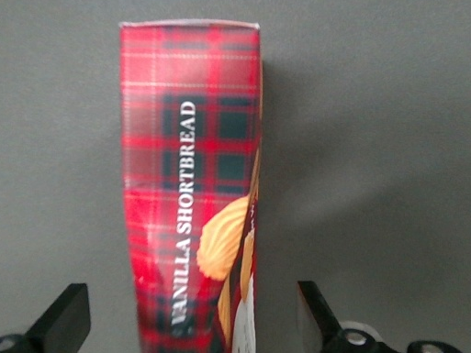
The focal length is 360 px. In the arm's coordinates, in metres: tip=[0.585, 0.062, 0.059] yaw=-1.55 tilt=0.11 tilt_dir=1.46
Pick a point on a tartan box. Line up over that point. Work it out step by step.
Tartan box: pixel (190, 73)
Going straight down, the gripper lands at: (190, 284)
Error right in the image ≈ 0.013 m
Error up in the image ≈ 0.087 m
Image right, in the arm's axes = (cos(yaw), sin(yaw)) = (cos(-1.55), sin(-1.55)) = (0.021, -1.000)
Image up, in the arm's axes = (-sin(yaw), cos(yaw)) = (1.000, 0.021)
Move = error right × image right + error up × image up = 0.013 × (0.021, -1.000) + 0.087 × (1.000, 0.021) = (0.087, -0.011) m
New position = tip + move = (0.585, 0.062) + (0.087, -0.011) = (0.672, 0.051) m
Length of the move = √(0.087² + (-0.011)²) = 0.088 m
Lined up already (within 0.02 m)? 0.088 ≥ 0.02, so no
